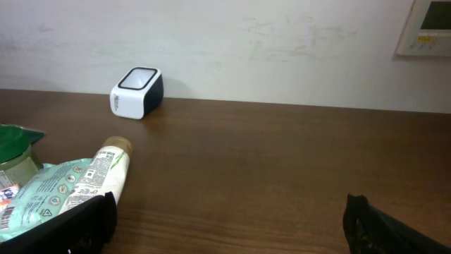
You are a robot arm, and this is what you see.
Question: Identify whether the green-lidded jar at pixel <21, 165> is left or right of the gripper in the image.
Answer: Left

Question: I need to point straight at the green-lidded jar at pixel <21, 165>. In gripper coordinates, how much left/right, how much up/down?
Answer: 27.5 centimeters to the left, 10.4 centimeters down

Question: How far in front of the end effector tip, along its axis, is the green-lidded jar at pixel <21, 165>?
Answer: 18.3 centimeters

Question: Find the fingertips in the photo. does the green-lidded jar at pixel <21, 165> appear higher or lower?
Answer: Higher

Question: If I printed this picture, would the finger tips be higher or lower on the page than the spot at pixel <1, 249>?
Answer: Higher

